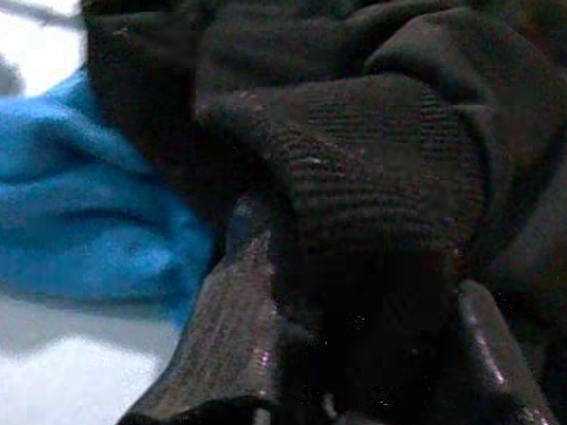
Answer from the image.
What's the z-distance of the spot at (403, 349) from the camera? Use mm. roughly 66 millimetres
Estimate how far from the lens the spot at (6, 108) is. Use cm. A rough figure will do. roughly 15 centimetres
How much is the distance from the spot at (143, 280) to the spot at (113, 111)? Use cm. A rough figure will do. roughly 6 centimetres
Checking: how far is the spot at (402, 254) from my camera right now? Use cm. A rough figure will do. roughly 6 centimetres
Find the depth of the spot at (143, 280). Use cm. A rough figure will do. roughly 16 centimetres
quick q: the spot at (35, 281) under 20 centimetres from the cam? yes
